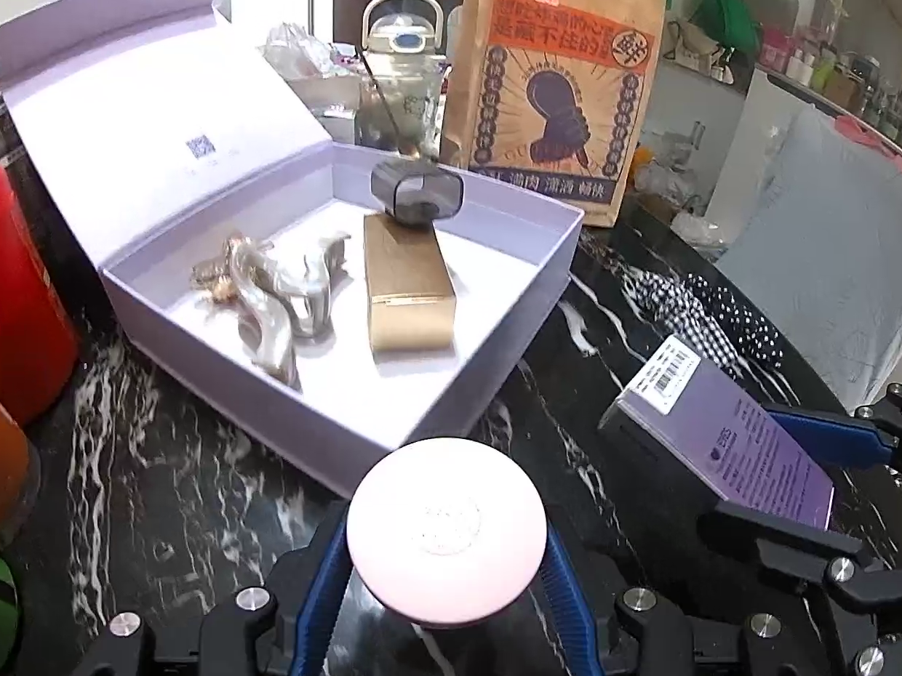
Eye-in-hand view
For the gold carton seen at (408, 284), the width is 4cm.
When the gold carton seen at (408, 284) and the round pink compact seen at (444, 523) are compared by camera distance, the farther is the gold carton.
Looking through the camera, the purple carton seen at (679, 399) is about 13cm away.
